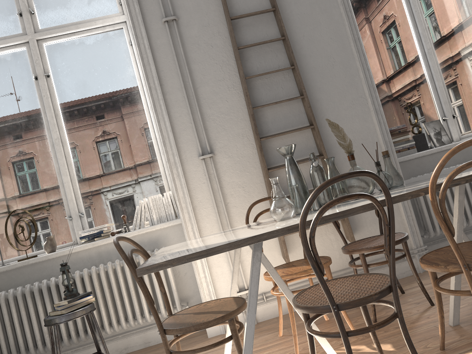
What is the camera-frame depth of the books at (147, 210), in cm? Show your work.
Edge pixels: (146, 198), (149, 226)
Real span parallel to the image plane ≈ 24.2 cm
Apparent span = √((149 - 146)² + (226 - 198)²) = 28 px
Focal length ≈ 410 px
Depth = focal length × real span / apparent span = 410 × 24.2 / 28 = 354.4 cm
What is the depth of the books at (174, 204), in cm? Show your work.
Edge pixels: (169, 191), (179, 218)
Real span parallel to the image plane ≈ 24.7 cm
Apparent span = √((179 - 169)² + (218 - 191)²) = 29 px
Depth = focal length × real span / apparent span = 410 × 24.7 / 29 = 349.2 cm
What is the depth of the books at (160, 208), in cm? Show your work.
Edge pixels: (158, 194), (163, 222)
Real span parallel to the image plane ≈ 24.7 cm
Apparent span = √((163 - 158)² + (222 - 194)²) = 28 px
Depth = focal length × real span / apparent span = 410 × 24.7 / 28 = 361.7 cm
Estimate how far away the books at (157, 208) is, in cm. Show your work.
Edge pixels: (155, 195), (161, 222)
Real span parallel to the image plane ≈ 24.5 cm
Apparent span = √((161 - 155)² + (222 - 195)²) = 28 px
Depth = focal length × real span / apparent span = 410 × 24.5 / 28 = 358.8 cm
